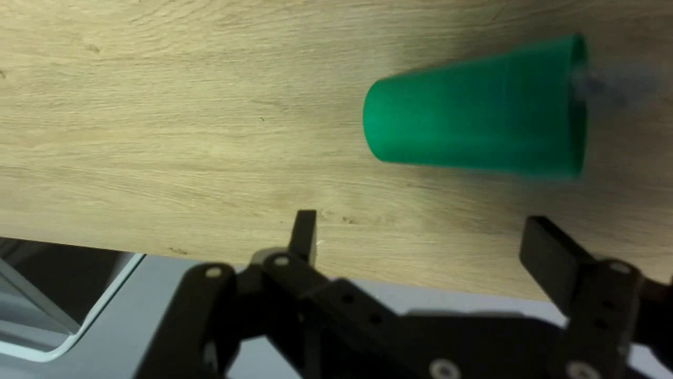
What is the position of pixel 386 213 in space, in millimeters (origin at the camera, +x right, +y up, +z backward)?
(41, -21, -340)

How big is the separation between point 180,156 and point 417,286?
26.5 centimetres

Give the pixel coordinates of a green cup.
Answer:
(473, 116)

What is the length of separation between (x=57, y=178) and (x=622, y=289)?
1.721ft

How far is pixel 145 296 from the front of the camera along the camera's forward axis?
91.9cm

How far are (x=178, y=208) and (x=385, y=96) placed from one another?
289mm

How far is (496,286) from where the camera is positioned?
14.22 inches

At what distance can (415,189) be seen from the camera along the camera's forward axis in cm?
31.4

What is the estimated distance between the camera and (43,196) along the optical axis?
0.477m

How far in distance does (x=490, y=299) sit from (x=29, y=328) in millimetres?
1034

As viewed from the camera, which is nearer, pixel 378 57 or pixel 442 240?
pixel 378 57

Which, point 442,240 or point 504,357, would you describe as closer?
point 504,357

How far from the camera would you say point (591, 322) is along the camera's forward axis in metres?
0.085

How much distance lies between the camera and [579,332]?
0.081 m

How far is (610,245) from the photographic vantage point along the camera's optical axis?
11.71 inches

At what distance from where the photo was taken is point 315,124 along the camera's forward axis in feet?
0.977

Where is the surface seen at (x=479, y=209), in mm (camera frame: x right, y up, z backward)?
(112, -16, -311)

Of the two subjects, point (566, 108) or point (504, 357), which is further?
point (566, 108)
